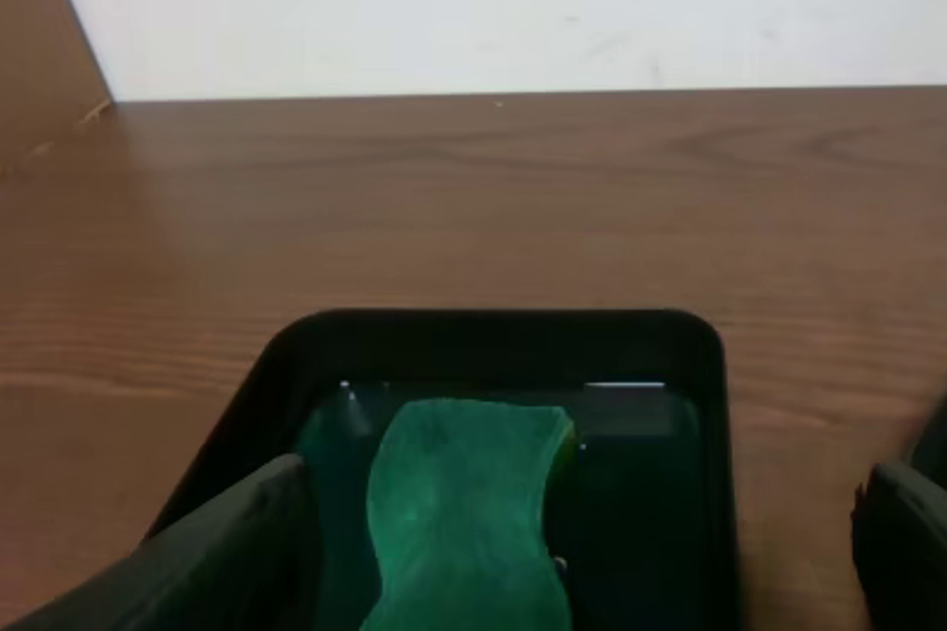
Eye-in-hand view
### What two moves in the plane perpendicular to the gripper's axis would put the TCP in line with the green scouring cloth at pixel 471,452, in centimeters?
left by 4.1 centimeters, down by 12.0 centimeters

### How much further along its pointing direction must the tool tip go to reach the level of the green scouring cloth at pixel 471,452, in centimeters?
roughly 14.0 centimeters

